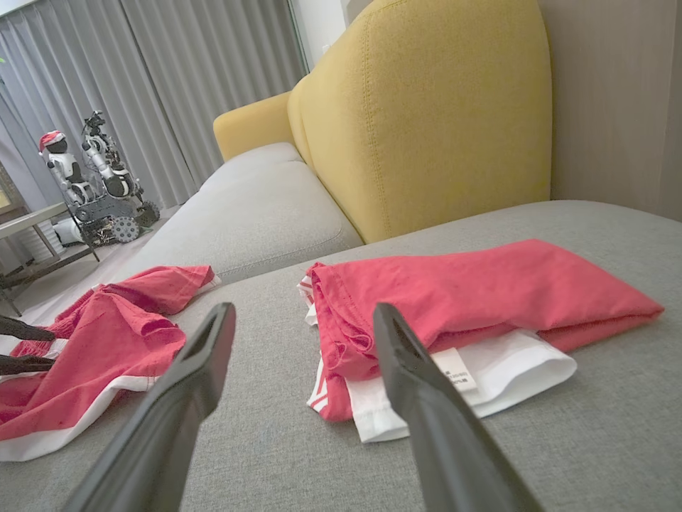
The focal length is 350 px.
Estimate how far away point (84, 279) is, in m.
2.16
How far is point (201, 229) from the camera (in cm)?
82.9
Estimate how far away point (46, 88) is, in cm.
322.1
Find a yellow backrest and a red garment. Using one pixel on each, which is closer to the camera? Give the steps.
Yellow backrest: at (420, 102), depth ≈ 50.6 cm
Red garment: at (467, 296), depth ≈ 23.7 cm
Comparison: 23.7 < 50.6
Answer: red garment
